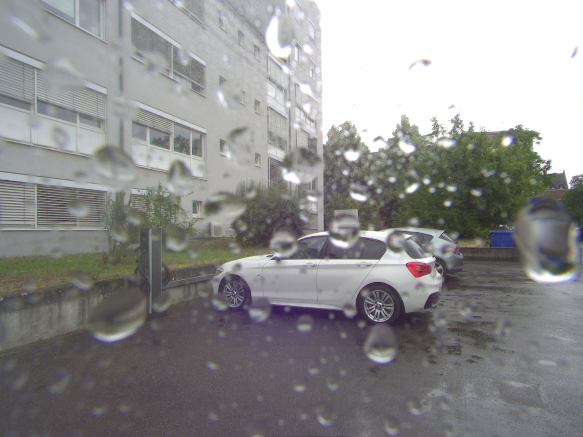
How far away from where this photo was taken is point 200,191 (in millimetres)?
16475

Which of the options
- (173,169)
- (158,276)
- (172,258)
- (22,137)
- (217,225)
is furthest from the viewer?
(217,225)

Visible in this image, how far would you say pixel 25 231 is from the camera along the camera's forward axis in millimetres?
9985

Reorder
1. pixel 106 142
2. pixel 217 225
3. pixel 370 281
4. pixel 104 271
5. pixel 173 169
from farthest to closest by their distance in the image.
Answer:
pixel 217 225, pixel 173 169, pixel 106 142, pixel 104 271, pixel 370 281

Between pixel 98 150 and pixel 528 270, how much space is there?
15.1 meters

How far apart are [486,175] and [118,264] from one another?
20970 mm

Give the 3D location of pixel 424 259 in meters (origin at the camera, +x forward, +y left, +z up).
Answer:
(5.36, -2.05, -0.60)

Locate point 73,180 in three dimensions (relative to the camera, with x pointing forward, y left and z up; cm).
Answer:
(1119, 649, 109)

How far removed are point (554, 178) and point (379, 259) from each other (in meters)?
51.1

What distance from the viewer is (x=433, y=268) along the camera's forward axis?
5506 millimetres

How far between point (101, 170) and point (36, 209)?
2.29m

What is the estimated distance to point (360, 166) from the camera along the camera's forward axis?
39829 mm

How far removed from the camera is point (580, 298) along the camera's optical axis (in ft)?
24.6

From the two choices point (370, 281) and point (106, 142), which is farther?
point (106, 142)

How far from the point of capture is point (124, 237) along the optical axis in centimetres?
810

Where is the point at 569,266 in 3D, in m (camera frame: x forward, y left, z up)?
(12.21, -10.03, -1.65)

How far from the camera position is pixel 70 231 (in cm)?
1106

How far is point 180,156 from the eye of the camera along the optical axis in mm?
15646

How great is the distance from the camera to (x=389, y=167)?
40214 mm

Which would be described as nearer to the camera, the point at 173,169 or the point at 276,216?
the point at 276,216

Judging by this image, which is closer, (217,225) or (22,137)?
(22,137)

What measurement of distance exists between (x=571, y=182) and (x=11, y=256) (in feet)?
317

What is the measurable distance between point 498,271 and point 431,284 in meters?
8.22
